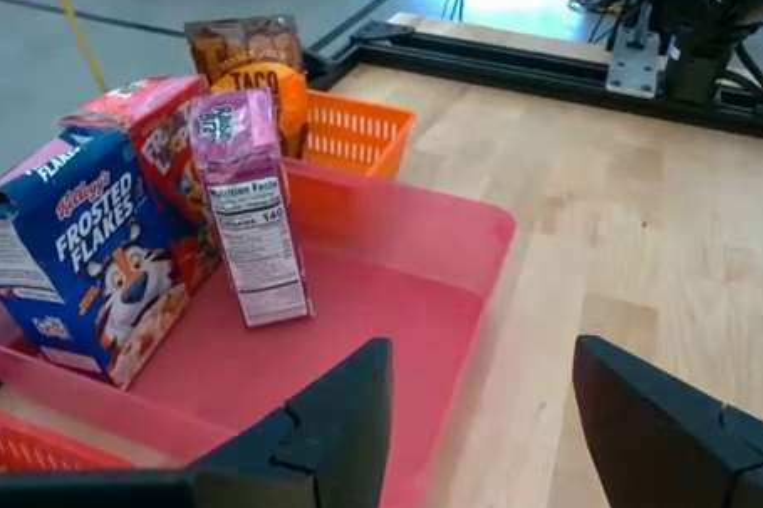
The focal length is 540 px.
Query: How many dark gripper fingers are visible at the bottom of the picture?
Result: There are two dark gripper fingers visible.
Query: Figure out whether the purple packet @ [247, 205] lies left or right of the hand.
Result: Pretty sure it's left.
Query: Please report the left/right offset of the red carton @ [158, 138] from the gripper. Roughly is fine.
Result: Estimate: 6 inches left.
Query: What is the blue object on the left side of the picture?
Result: It is a box of Kellogg's Frosted Flakes.
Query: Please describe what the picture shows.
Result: The picture shows small food boxes standing in a translucent pink tray on a wooden table, with an orange basket holding a taco seasoning packet behind it and dark gripper fingers in the foreground.
